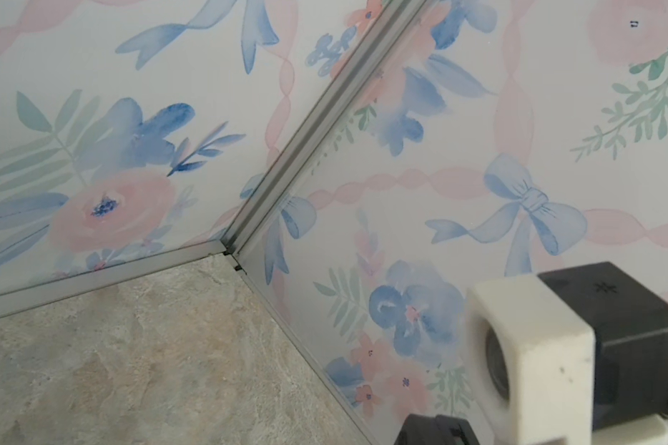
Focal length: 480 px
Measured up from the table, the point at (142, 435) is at 0 mm.
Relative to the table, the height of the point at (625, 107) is 510 mm.
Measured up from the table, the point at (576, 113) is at 470 mm.
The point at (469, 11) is 466 mm above the table.
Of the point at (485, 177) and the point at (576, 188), the point at (485, 177) is lower.
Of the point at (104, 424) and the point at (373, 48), the point at (373, 48) is higher.
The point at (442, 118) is 351 mm above the table.
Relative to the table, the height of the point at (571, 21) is 536 mm.
